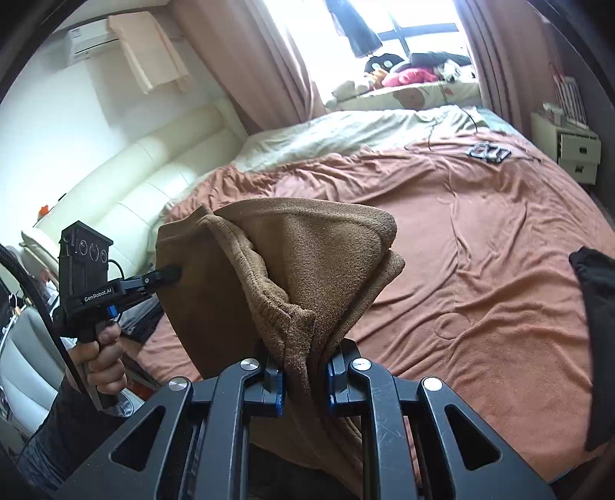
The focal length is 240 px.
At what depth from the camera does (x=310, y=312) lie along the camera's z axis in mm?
96

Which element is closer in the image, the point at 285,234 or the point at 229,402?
the point at 229,402

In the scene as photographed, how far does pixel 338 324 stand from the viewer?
0.098m

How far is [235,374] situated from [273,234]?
7.8cm

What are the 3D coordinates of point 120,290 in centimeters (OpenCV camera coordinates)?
(-15.0, 2.6, 15.6)

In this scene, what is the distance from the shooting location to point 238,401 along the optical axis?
66mm

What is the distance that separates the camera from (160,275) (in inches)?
6.72

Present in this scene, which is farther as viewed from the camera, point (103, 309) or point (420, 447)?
point (103, 309)

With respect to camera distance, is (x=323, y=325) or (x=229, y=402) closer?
(x=229, y=402)

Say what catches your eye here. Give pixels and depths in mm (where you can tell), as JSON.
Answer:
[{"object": "brown fleece garment", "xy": [307, 262], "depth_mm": 114}, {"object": "black cloth", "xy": [595, 327]}, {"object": "bed", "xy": [480, 250]}]

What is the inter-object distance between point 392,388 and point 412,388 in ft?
0.037

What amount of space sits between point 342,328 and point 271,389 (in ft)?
0.123

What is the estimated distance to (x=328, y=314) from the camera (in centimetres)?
9.8

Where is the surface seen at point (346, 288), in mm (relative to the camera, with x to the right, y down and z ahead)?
(18, 12, 101)

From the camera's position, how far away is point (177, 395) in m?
0.063

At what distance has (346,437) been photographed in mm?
95

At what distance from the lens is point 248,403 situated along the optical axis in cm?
7.3

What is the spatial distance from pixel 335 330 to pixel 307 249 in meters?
0.042
